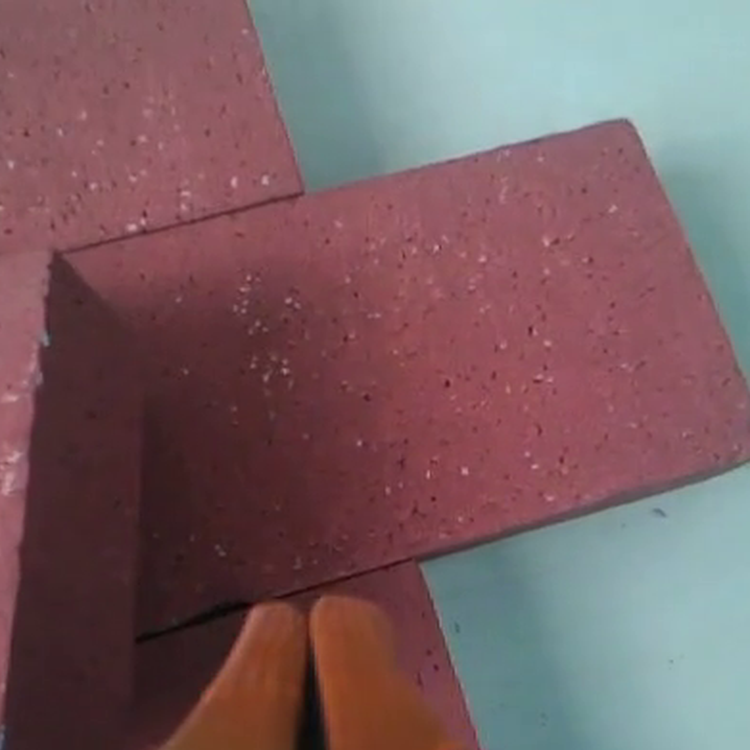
Input: With respect to the gripper, is the brick at column 421, row 363 located on the left or on the right?
Output: right
Input: How far does the hand have to reach forward to get level with the brick at column 421, row 363? (Unit: centimetres) Just the number.
Output: 17.0
